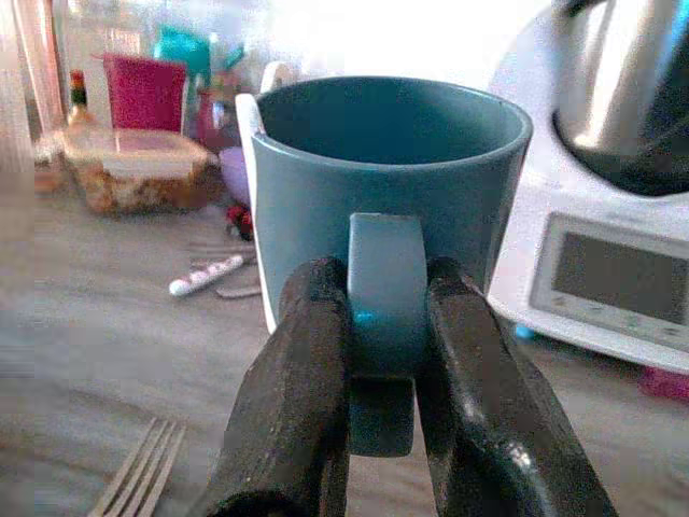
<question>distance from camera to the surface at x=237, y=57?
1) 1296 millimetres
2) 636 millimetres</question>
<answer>2</answer>
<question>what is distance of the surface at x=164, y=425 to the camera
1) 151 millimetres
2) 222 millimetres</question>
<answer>2</answer>
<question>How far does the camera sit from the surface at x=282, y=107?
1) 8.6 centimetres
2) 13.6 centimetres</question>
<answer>2</answer>
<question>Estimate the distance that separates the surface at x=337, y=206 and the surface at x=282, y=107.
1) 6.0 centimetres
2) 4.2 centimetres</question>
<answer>1</answer>
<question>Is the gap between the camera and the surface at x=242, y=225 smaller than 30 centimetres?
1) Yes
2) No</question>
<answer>2</answer>
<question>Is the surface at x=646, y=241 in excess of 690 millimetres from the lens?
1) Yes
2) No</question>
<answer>2</answer>
